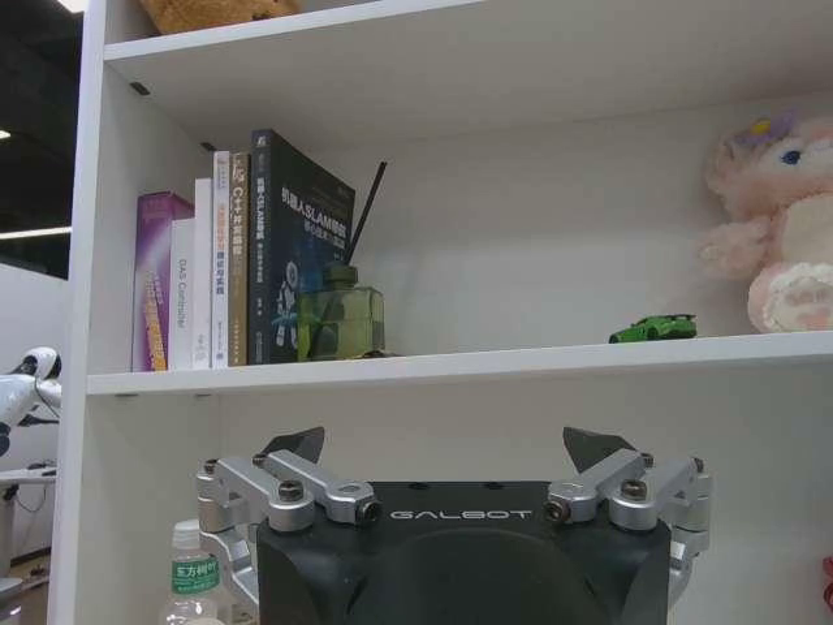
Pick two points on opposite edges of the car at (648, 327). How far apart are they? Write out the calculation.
Physical size ≈ 6.7 cm
Opposite edges: (616, 330), (696, 325)
Size in pixels = √((696 − 616)² + (330 − 325)²) = 80 px
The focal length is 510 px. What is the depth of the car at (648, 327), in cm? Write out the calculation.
Distance from the camera = focal length × physical size ÷ size in pixels = 510 × 6.7 ÷ 80 = 42.7 cm
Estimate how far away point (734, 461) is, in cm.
59.2
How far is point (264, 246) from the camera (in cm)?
52.7
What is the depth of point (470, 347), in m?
0.665
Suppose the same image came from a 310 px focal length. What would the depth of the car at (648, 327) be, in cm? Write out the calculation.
Distance from the camera = focal length × physical size ÷ size in pixels = 310 × 6.7 ÷ 80 = 26.0 cm
